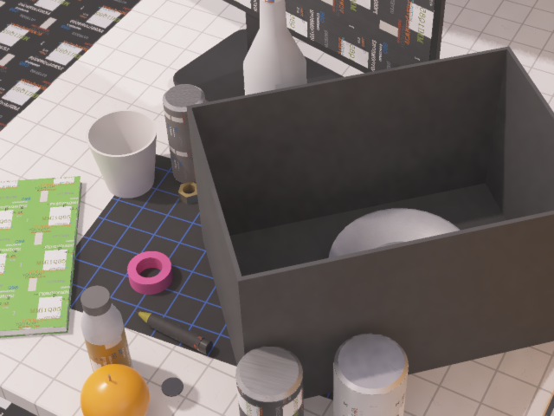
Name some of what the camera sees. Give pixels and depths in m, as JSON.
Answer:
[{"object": "can", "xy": [370, 377], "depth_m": 1.010}, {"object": "coin", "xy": [172, 386], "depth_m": 1.139}]

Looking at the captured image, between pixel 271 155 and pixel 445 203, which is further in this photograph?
pixel 445 203

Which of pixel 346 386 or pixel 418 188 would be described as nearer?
pixel 346 386

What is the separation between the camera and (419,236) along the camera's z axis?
1.252m

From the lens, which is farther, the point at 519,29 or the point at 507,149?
the point at 519,29

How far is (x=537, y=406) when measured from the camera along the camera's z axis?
111.0 cm

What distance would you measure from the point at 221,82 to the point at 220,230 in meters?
0.504

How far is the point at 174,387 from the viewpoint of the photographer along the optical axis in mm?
1138

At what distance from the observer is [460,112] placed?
123.9 centimetres

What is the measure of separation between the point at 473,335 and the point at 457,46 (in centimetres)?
57.9

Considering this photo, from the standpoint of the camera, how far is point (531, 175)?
1.190 meters

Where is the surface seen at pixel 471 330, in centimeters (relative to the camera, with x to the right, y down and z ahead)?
(21.0, 13.2, 111.1)

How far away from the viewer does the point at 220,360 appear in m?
1.164

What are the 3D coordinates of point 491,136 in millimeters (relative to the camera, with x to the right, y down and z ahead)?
(267, -89, 1282)

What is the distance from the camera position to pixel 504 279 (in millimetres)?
1060

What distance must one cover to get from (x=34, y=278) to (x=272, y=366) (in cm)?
37.6

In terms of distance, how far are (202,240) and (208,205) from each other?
183mm

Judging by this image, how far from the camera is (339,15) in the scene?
4.225ft
